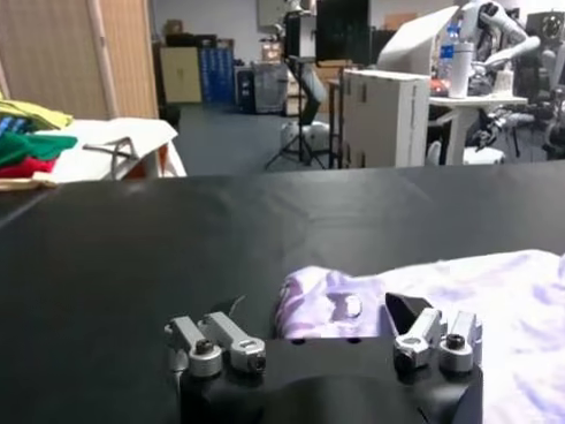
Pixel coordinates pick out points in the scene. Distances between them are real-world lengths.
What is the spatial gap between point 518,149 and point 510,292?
4018mm

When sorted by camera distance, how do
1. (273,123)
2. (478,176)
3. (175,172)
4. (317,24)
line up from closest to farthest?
(478,176), (175,172), (317,24), (273,123)

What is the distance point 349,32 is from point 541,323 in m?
2.09

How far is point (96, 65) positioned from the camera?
1874 mm

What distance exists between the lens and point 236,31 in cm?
649.5

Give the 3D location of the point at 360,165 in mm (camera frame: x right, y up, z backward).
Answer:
(361, 214, -1721)

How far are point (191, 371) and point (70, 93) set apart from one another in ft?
7.06

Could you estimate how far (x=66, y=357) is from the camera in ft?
0.84

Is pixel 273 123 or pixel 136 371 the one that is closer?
pixel 136 371

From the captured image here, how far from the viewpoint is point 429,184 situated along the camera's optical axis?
0.53 m

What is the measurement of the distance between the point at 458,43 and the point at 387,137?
1.390 ft

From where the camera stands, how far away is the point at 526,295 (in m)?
0.24

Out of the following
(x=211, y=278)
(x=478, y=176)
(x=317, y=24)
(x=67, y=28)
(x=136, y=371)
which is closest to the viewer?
(x=136, y=371)

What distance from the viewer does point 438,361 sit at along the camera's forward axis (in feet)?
0.50

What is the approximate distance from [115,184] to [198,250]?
26.5 cm

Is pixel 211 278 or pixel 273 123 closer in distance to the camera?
pixel 211 278

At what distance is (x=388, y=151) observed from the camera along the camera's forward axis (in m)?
1.38

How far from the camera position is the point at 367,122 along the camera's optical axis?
1.58 meters

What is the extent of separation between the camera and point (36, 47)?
184.5 cm

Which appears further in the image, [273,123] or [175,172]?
[273,123]

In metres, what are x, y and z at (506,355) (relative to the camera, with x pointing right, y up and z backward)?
(0.125, -0.080, -0.202)

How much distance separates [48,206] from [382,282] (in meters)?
0.45

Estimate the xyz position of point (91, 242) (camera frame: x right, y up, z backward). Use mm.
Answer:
(-200, -32, -407)
